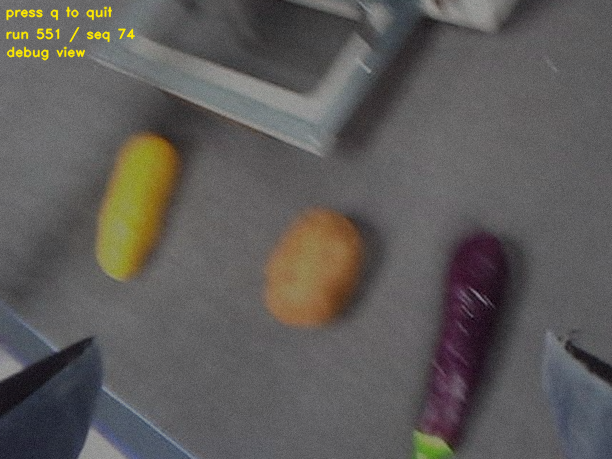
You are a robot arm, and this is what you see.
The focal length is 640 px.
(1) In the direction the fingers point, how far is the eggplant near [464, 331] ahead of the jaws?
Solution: 25.3 cm.
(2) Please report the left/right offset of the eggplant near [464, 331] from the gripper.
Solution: Right by 8.7 cm.
